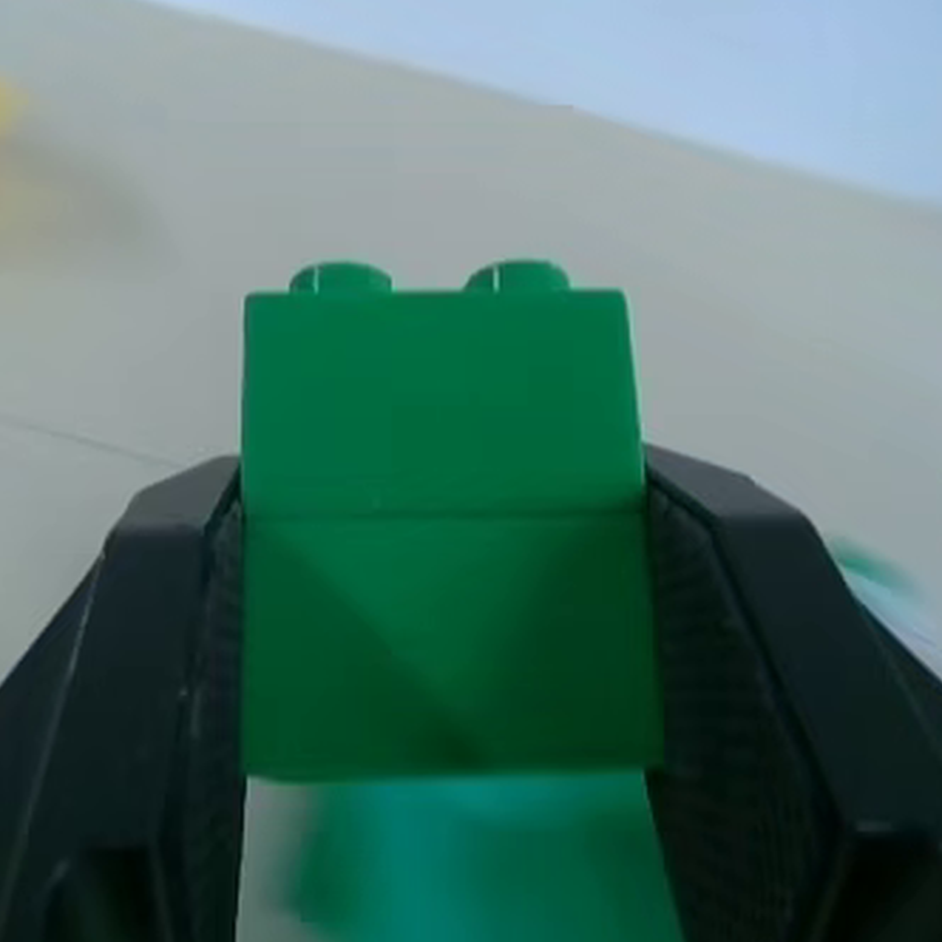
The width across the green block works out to 1.2 inches.
